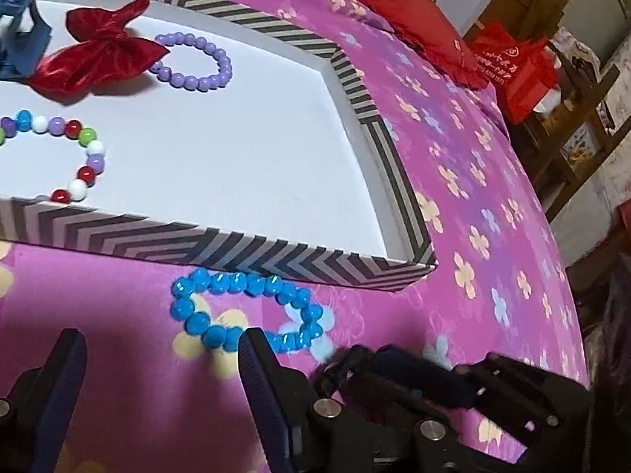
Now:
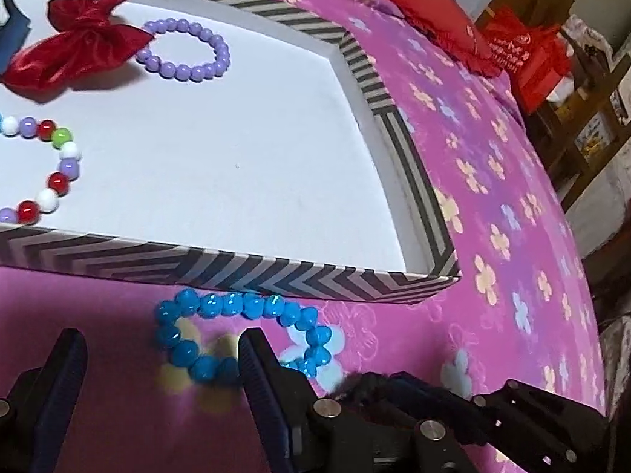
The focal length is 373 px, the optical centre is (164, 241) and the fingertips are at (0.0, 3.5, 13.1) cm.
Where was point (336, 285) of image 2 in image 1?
[326, 268]
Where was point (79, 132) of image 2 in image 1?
[103, 132]
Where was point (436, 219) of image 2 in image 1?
[415, 216]
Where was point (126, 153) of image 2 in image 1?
[144, 152]
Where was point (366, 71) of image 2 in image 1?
[355, 84]
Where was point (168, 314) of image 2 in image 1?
[184, 289]
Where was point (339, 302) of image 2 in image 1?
[329, 286]
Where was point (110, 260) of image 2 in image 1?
[138, 239]
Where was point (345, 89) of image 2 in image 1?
[335, 100]
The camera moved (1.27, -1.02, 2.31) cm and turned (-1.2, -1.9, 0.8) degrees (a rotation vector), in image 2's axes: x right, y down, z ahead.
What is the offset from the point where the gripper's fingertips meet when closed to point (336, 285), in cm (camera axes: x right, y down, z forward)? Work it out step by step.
In image 1: (326, 268)
Lens distortion: too large to triangulate
Estimated depth ≈ 14.1 cm
Right of the camera ≈ 7.1 cm
Down from the camera ≈ 1.8 cm
From the fingertips = (right, down, depth) − fingertips = (7.1, 1.8, 14.1) − (0.0, 3.5, 13.1) = (7.1, -1.7, 1.0) cm
Between the fingers? no
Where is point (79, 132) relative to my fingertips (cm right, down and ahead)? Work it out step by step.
In image 1: (103, 132)
Lens distortion: small
Without the rotation = (103, 132) rotated by (1.2, 1.9, -0.8) degrees = (114, 125)
Shift in x = 114 − 79 = 35 px
Pixels from centre = 114 − 164 = -50 px
Depth = (focal length × move right − pixels from centre × move ahead) ÷ shift = (373 × 1.27 − (-50) × 2.31) ÷ 35 = (473.71 − (-115.5)) ÷ 35 = 589.21 ÷ 35 = 16.8 cm
Right of the camera ≈ -4.0 cm
Down from the camera ≈ -5.2 cm
From the fingertips = (right, down, depth) − fingertips = (-4.0, -5.2, 16.8) − (0.0, 3.5, 13.1) = (-4.0, -8.7, 3.7) cm
Between the fingers? no
